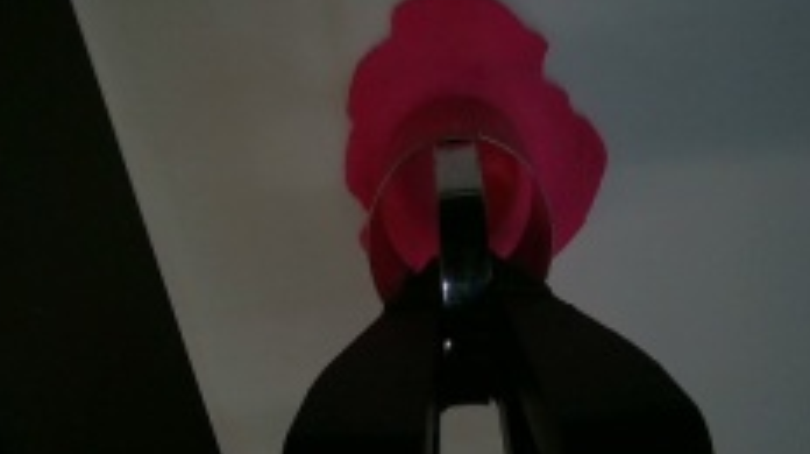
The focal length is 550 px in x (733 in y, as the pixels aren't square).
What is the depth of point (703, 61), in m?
0.203
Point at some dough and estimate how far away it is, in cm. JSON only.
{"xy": [511, 106], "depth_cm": 20.6}
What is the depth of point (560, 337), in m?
0.096
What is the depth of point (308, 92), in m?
0.203
